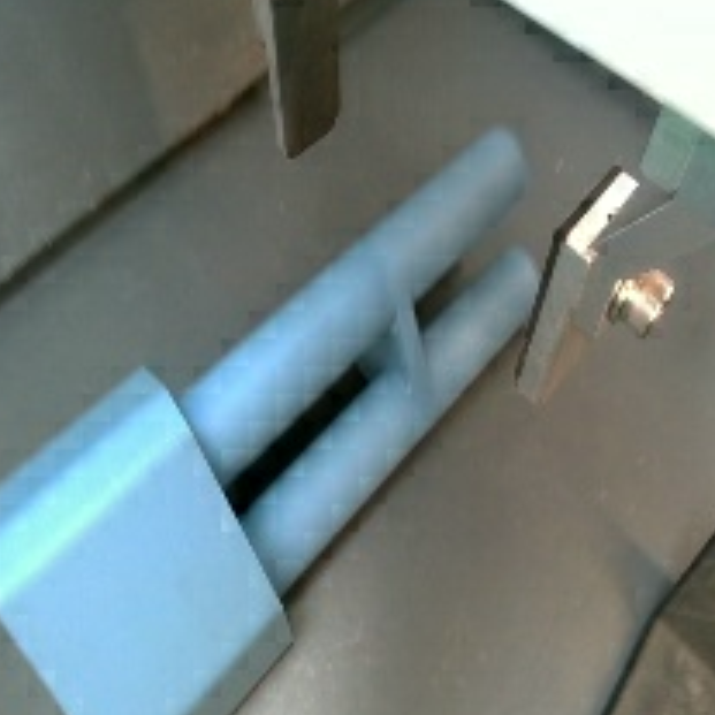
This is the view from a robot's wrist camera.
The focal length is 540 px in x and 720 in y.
> depth of the surface at x=105, y=146
A. 49.9 cm B. 31.7 cm C. 12.8 cm D. 20.2 cm
D
> Camera-to-surface at x=588, y=364 range?
A. 18.0 cm B. 29.8 cm
A
> Depth to the surface at x=602, y=105, please.
A. 46.1 cm B. 22.7 cm
B
